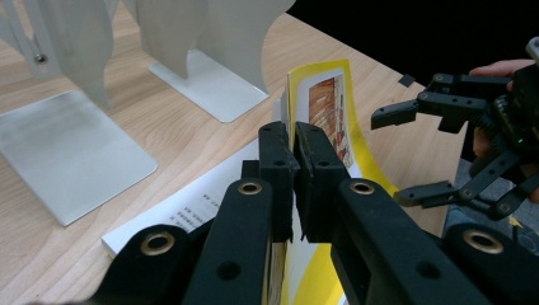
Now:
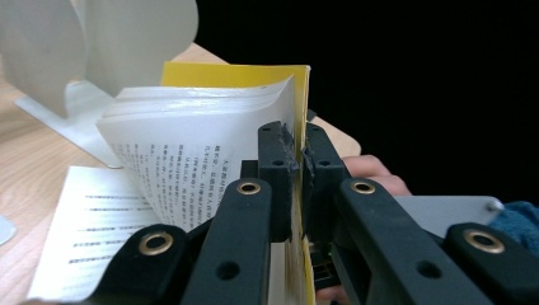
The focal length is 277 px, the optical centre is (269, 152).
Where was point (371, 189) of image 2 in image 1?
on the gripper
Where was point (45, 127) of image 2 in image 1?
[169, 88]
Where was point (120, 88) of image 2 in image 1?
[225, 55]
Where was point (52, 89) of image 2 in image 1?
[177, 53]
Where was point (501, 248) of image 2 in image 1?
on the gripper
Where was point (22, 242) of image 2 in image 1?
[162, 174]
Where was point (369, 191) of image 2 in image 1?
on the gripper
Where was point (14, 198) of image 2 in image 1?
[154, 141]
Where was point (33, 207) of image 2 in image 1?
[167, 149]
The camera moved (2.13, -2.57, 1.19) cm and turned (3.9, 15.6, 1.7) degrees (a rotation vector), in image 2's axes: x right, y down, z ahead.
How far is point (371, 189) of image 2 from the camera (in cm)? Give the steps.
Same point in image 1: it moves with the camera, so can't triangulate
Estimated depth ≈ 7.6 cm
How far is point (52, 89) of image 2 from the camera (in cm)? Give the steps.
Same point in image 1: (177, 53)
Lens distortion: small
Corrected for the turn = (177, 53) rotated by (-3.9, -15.6, -1.7) degrees = (83, 66)
Disparity in x = 83 − 52 = 31 px
Pixels from centre = 83 − 269 = -186 px
Depth = (focal length × move right − pixels from centre × move ahead) / disparity = (277 × 2.13 − (-186) × 1.19) / 31 = (590.01 − (-221.34)) / 31 = 811.35 / 31 = 26.2 cm
